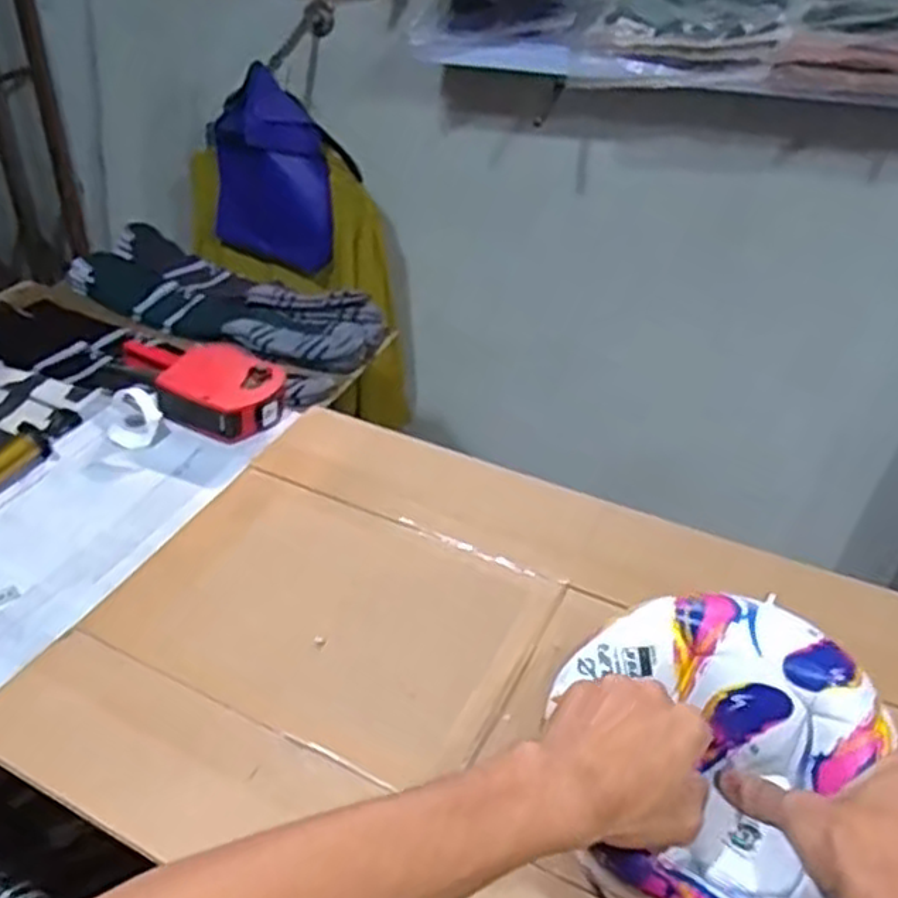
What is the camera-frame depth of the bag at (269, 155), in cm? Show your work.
Opposite edges: (263, 63), (276, 264)
Physical size parallel to the image plane ≈ 38.3 cm
Size in pixels = √((276 - 263)² + (264 - 63)²) = 201 px
Focal length ≈ 870 px
Distance from the camera = focal length × physical size / size in pixels = 870 × 38.3 / 201 = 165.8 cm
